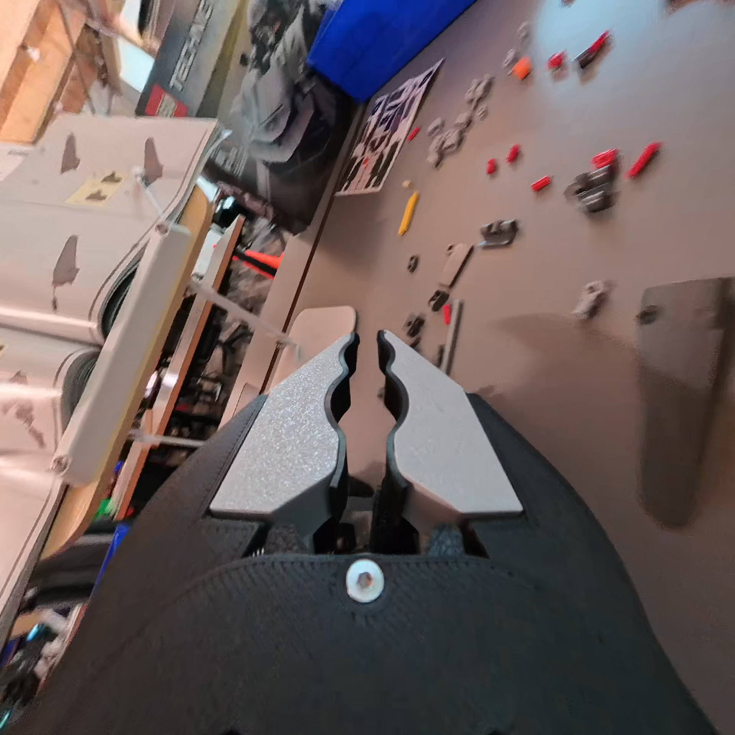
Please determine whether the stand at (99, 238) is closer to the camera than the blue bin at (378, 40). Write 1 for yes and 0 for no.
1

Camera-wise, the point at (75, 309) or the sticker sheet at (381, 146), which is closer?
The point at (75, 309).

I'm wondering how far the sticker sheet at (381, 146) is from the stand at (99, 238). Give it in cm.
33.8 cm.

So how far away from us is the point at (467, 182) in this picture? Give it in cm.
25.0 cm.

